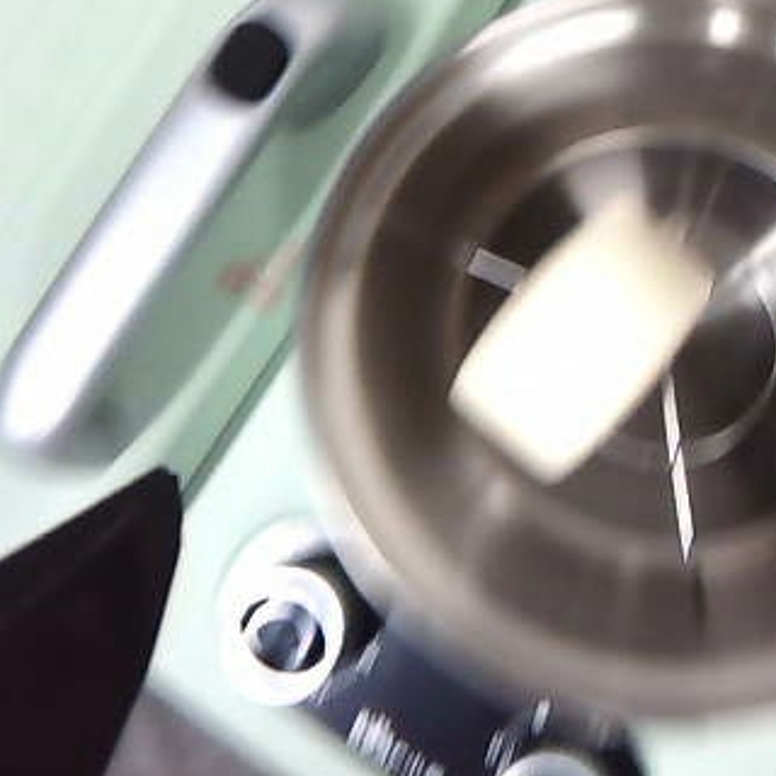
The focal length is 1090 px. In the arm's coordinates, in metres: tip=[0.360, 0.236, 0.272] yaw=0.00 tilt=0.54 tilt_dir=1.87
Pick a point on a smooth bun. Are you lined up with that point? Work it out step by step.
Smooth bun: at (580, 333)
Going straight down, the gripper lands at: (617, 447)
Gap right in the picture ≈ -0.006 m
Gap up in the picture ≈ 0.025 m
Picture right, in the arm's axes = (cos(yaw), sin(yaw)) = (cos(0.00), sin(0.00)) = (1.000, 0.000)
Picture up, in the arm's axes = (-sin(yaw), cos(yaw)) = (0.000, 1.000)
Move = gap right × picture right + gap up × picture up = -0.006 × (1.000, 0.000) + 0.025 × (0.000, 1.000) = (-0.006, 0.025) m
New position = tip + move = (0.360, 0.236) + (-0.006, 0.025) = (0.354, 0.261) m
Distance to move = √((-0.006)² + 0.025²) = 0.026 m
Lined up (within 0.02 m)? 0.026 ≥ 0.02, so no
